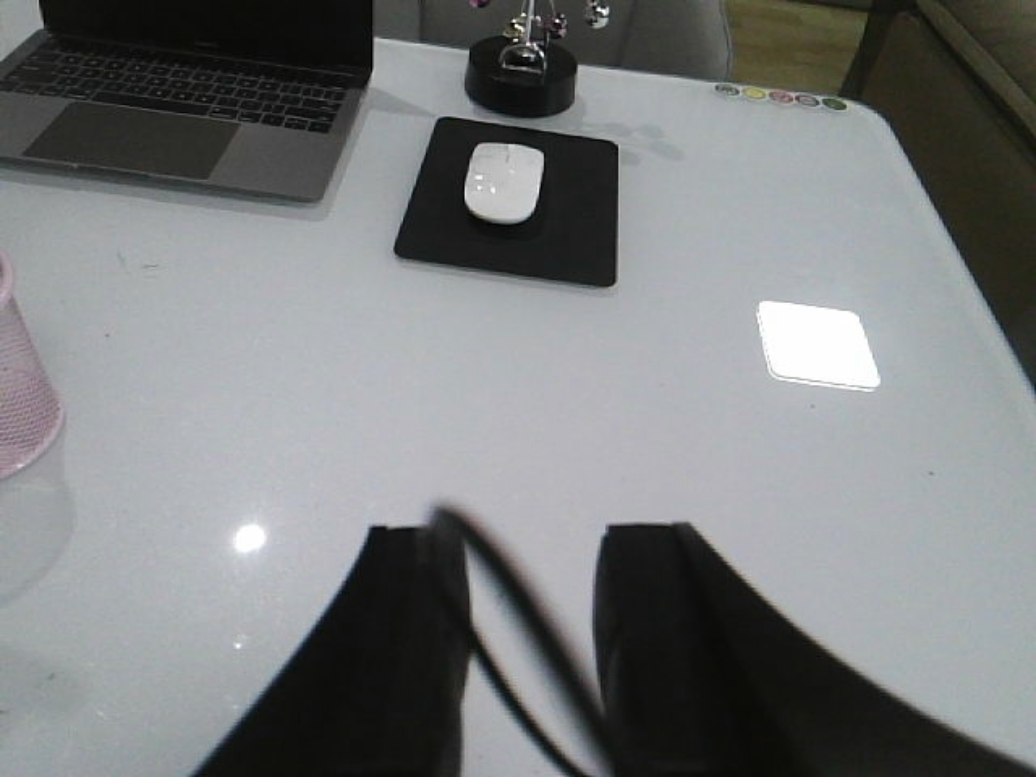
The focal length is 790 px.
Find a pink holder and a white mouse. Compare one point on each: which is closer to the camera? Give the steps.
Pink holder: pixel (29, 408), depth ≈ 41.1 cm
White mouse: pixel (505, 170), depth ≈ 62.5 cm
Compare the depths: 41.1 < 62.5
Closer: pink holder
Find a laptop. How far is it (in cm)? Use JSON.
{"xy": [232, 96], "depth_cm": 68.2}
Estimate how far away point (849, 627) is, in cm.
40.7
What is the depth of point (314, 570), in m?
0.396
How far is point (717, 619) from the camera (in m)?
0.084
